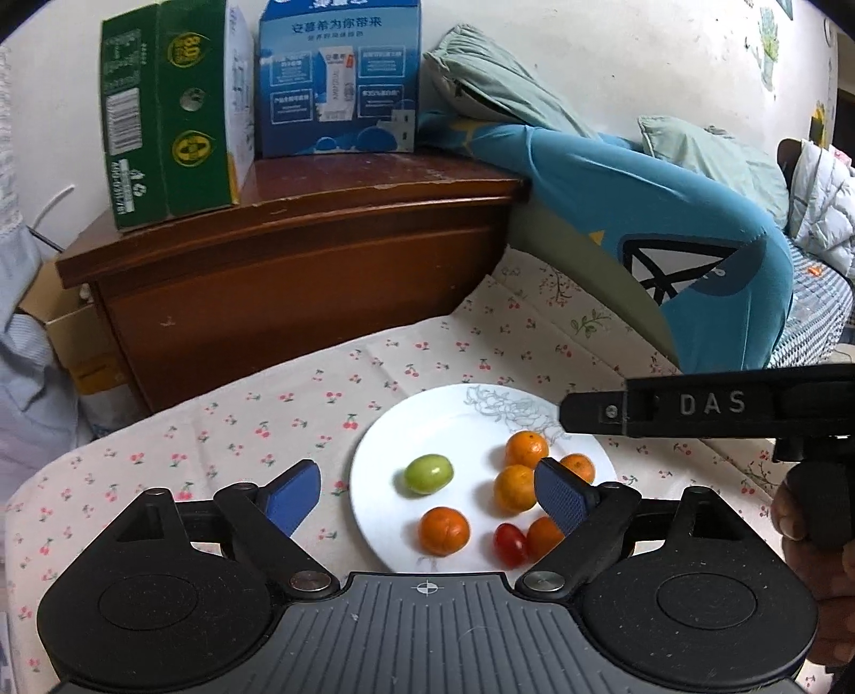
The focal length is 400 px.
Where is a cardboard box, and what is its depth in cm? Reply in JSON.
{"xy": [153, 92], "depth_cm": 19.7}
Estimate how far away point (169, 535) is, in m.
0.07
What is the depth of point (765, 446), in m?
0.25
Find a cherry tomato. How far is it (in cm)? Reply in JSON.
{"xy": [508, 541], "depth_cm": 23.7}
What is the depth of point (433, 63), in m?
0.39
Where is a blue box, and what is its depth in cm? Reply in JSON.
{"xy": [340, 63], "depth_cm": 42.6}
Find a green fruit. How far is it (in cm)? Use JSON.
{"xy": [428, 473], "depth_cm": 27.2}
